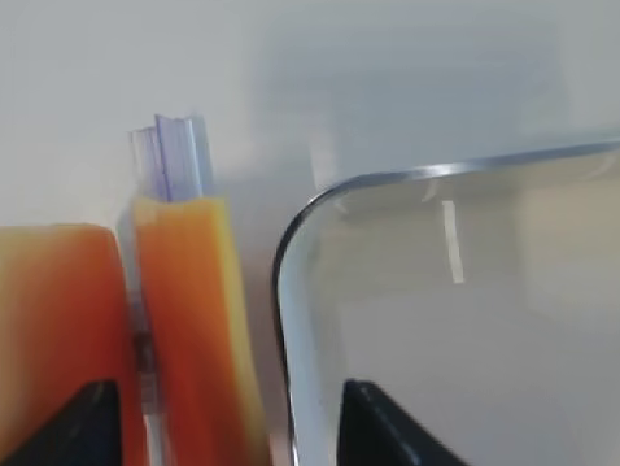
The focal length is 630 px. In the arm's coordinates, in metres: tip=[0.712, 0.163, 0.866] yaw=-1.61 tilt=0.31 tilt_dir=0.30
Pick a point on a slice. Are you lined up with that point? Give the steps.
Slice: pixel (35, 295)
Spot straight below the gripper: (231, 407)
Gap right in the picture ≈ -0.038 m
Gap up in the picture ≈ 0.022 m
Picture right, in the arm's axes = (cos(yaw), sin(yaw)) = (cos(-1.61), sin(-1.61)) = (-0.039, -0.999)
Picture up, in the arm's axes = (-sin(yaw), cos(yaw)) = (0.999, -0.039)
Move = gap right * picture right + gap up * picture up = -0.038 * (-0.039, -0.999) + 0.022 * (0.999, -0.039) = (0.023, 0.037) m
Goal = tip + move = (0.712, 0.163) + (0.023, 0.037) = (0.735, 0.200) m
Length of the move = sqrt(0.023^2 + 0.037^2) = 0.044 m
Lined up (within 0.02 m)? 0.044 >= 0.02, so no
